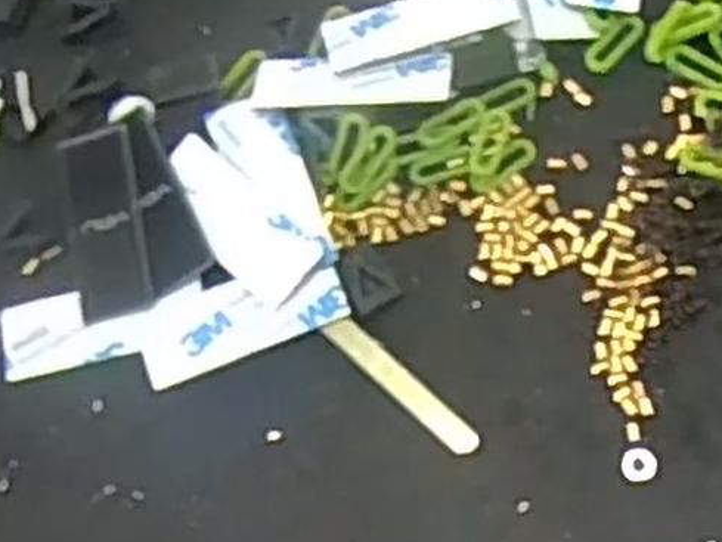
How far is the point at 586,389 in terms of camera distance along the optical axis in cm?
27.0

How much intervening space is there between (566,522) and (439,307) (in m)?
0.06

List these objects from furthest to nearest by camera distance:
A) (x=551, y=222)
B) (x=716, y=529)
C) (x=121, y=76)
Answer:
1. (x=121, y=76)
2. (x=551, y=222)
3. (x=716, y=529)

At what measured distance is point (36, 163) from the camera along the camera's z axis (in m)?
0.31

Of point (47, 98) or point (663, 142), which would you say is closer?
point (663, 142)

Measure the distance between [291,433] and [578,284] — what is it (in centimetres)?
8.0

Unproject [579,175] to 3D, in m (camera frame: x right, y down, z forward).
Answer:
(0.056, -0.025, 0.287)

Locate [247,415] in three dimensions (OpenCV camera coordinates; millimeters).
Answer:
(-27, 36, 282)

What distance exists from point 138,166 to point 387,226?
6.8 centimetres

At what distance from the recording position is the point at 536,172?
0.29 metres

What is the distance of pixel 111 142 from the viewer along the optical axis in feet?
1.01

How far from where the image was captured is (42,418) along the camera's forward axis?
293 mm

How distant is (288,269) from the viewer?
287 millimetres

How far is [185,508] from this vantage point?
0.28 meters

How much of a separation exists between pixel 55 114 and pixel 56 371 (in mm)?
70

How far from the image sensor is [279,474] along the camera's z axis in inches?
10.88

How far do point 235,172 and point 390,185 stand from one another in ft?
0.13

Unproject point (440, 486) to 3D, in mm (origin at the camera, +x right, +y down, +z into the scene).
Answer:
(19, 52, 269)

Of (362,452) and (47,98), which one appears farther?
(47,98)

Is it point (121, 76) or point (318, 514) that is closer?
point (318, 514)

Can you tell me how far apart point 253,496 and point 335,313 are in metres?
0.05

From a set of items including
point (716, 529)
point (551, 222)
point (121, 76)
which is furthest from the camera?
point (121, 76)

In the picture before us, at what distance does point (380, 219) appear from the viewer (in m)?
0.29
